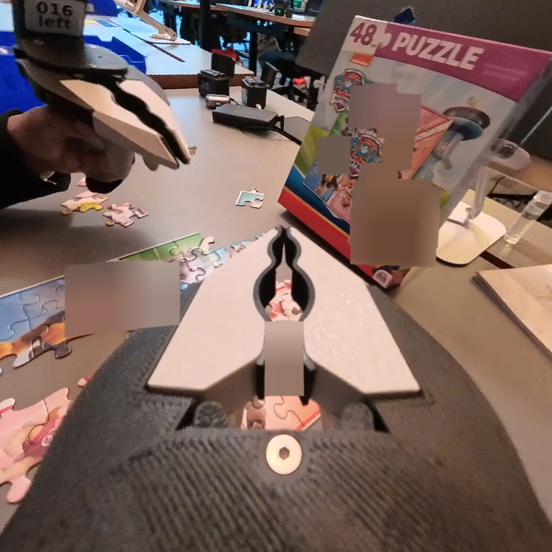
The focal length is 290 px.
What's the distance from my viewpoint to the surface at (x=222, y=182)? 42.7 centimeters
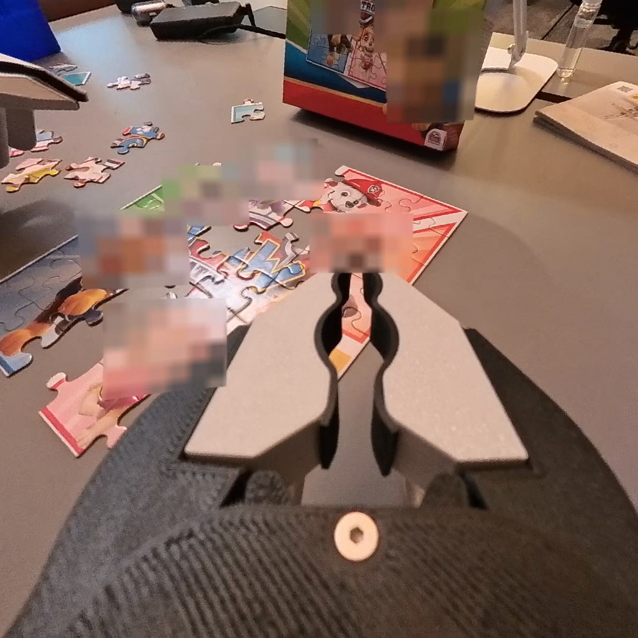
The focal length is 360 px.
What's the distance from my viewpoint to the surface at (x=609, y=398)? 16.5 centimeters
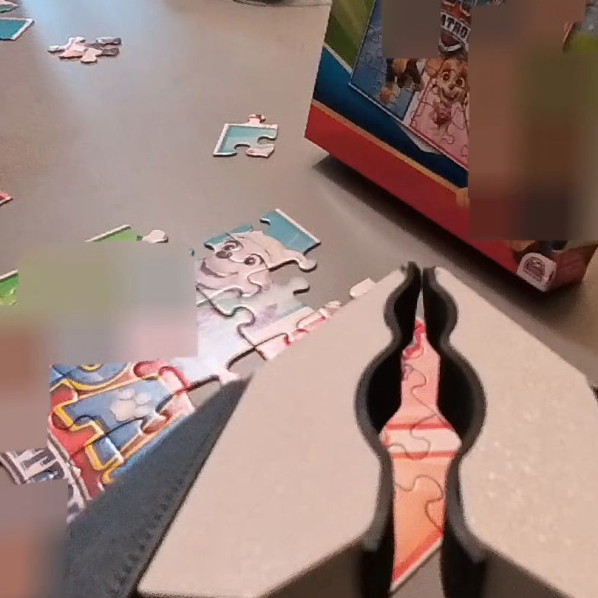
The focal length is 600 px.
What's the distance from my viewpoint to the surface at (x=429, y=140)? 28.9 centimeters
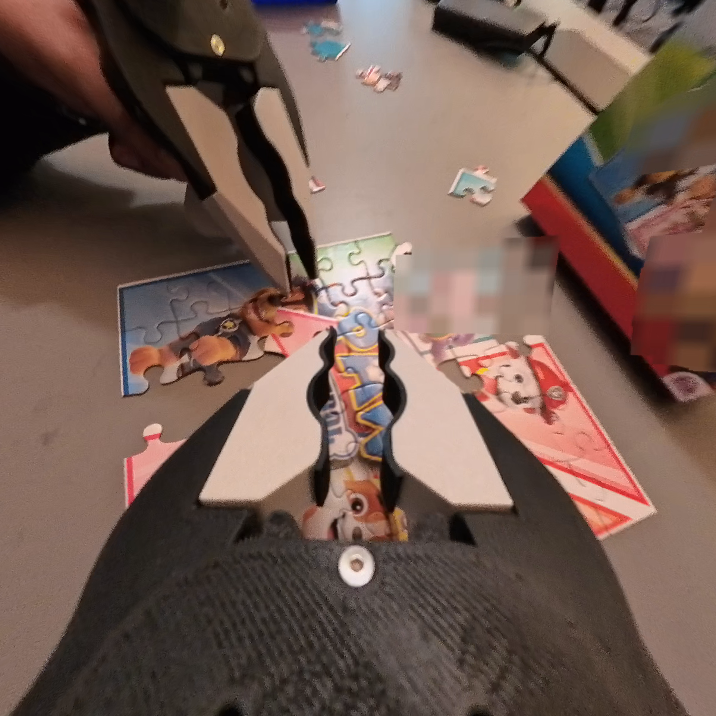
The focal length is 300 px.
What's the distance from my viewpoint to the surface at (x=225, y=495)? 6.4 centimeters
